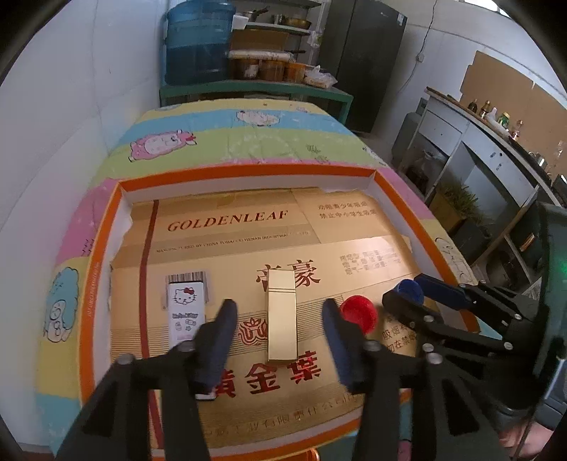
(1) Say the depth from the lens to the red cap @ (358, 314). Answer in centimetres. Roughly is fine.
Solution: 15cm
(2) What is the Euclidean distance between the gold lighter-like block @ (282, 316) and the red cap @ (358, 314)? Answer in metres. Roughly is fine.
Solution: 0.06m
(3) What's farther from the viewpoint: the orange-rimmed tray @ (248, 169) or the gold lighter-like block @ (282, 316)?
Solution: the orange-rimmed tray
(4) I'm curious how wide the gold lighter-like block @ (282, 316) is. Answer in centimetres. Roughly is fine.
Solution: 2cm
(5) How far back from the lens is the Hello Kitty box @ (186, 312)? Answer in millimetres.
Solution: 123mm
